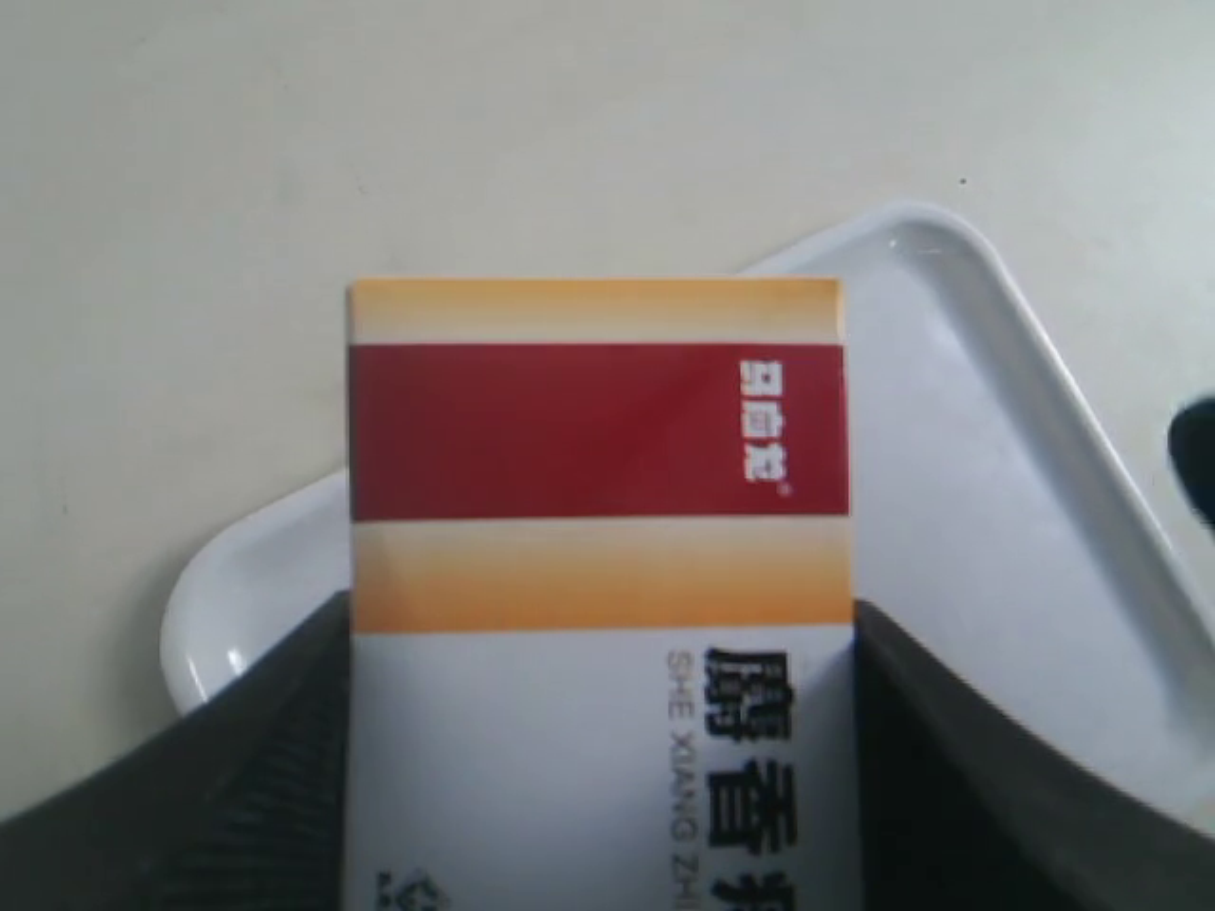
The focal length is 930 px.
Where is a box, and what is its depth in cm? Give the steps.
Position in the image: (600, 710)
Opposite edges: (354, 594), (851, 594)
Apparent size = 851 − 354 = 497 px
Actual size ≈ 5.5 cm
Depth = focal length × actual size / apparent size = 930 × 5.5 / 497 = 10.3 cm
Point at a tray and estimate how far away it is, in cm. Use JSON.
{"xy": [1010, 541], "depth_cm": 28.0}
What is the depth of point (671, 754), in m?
0.101
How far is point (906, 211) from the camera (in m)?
0.289
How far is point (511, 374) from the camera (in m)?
0.104
